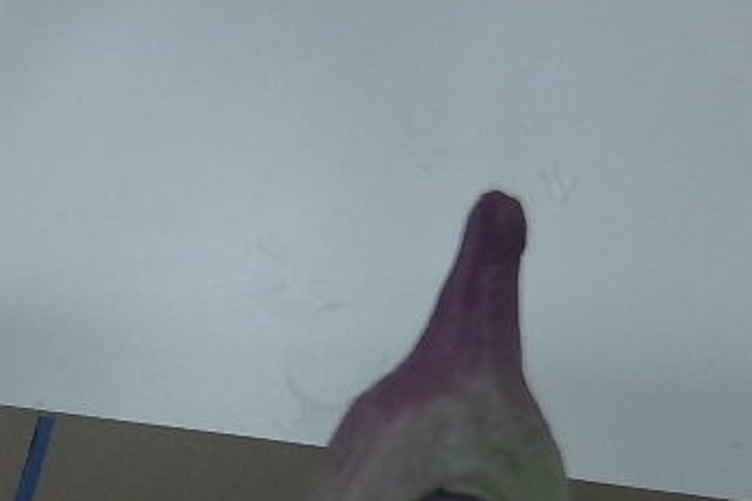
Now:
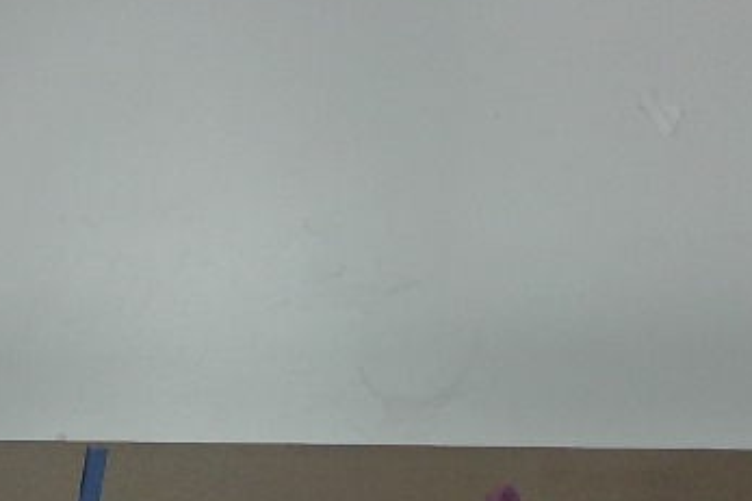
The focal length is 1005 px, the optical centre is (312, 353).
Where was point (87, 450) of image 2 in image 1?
[40, 416]
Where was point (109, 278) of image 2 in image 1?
[94, 272]
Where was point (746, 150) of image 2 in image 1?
[620, 223]
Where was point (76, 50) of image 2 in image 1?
[93, 68]
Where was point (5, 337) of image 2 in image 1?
[2, 313]
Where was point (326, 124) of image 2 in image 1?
[289, 159]
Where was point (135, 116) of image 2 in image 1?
[134, 132]
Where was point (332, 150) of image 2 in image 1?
[291, 182]
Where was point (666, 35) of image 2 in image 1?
[574, 116]
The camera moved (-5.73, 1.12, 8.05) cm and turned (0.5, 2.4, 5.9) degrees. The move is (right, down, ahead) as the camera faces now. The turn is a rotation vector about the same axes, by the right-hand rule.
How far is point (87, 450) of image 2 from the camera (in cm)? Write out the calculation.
Match in image 1: (40, 416)
Lens distortion: small
Without the rotation = (40, 416) rotated by (-0.5, -2.4, -5.9) degrees = (3, 456)
Shift in x = 3 - 87 = -84 px
Pixels from centre = 3 - 312 = -309 px
Depth = (focal length × move right - pixels from centre × move ahead) / shift = (1005 × (-5.73) - (-309) × 8.05) / (-84) = (-5758.65 - (-2487.45)) / (-84) = -3271.2 / (-84) = 38.9 cm
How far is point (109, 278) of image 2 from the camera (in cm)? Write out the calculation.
Match in image 1: (94, 272)
Lens distortion: small
Without the rotation = (94, 272) rotated by (-0.5, -2.4, -5.9) degrees = (43, 305)
Shift in x = 43 - 109 = -66 px
Pixels from centre = 43 - 312 = -269 px
Depth = (focal length × move right - pixels from centre × move ahead) / shift = (1005 × (-5.73) - (-269) × 8.05) / (-66) = (-5758.65 - (-2165.45)) / (-66) = -3593.2 / (-66) = 54.4 cm
